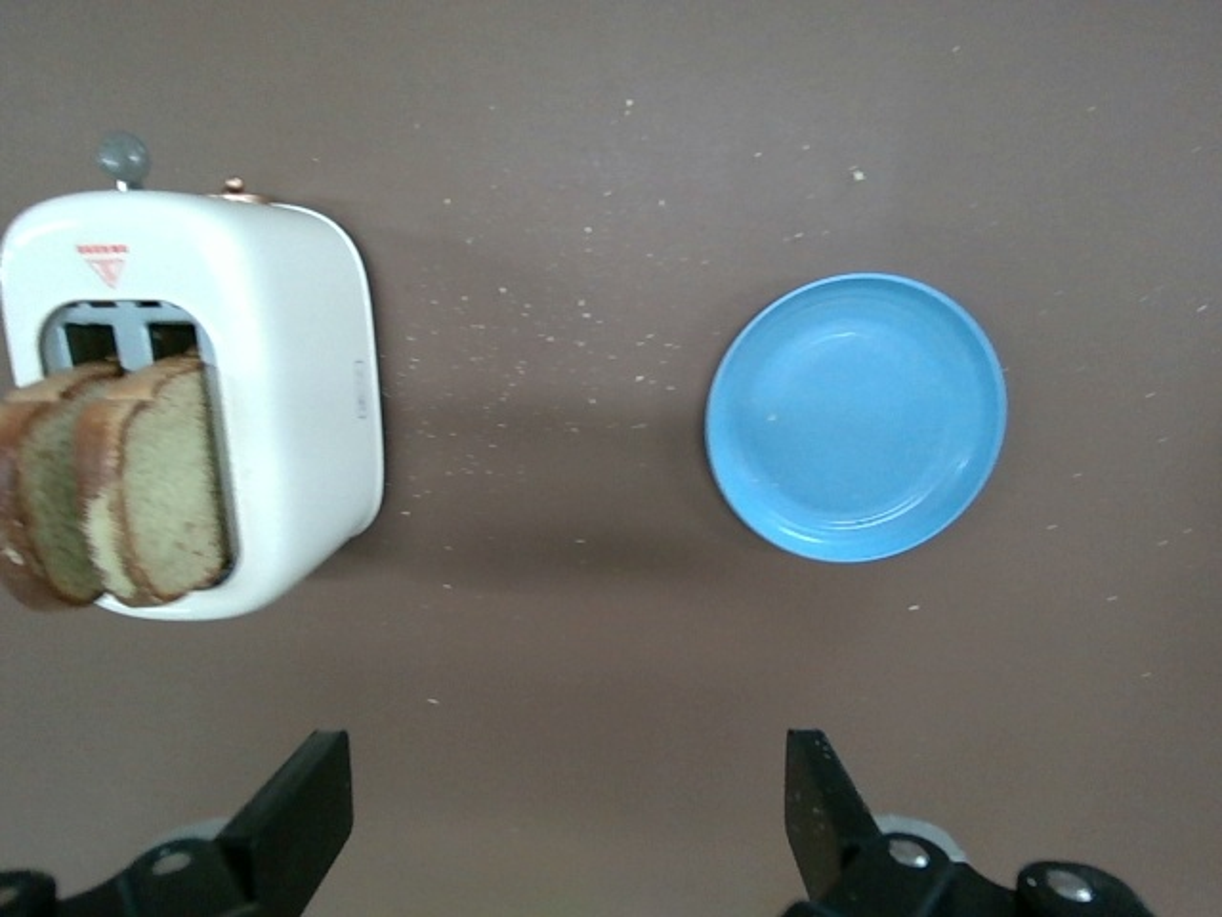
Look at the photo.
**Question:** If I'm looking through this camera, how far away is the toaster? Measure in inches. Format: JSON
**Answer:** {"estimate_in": 13.7}

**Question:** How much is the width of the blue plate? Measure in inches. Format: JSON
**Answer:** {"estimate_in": 7.8}

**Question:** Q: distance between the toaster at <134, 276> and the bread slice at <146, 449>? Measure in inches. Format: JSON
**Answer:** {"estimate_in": 3.5}

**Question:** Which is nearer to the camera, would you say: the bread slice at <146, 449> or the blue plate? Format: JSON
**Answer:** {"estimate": "bread slice"}

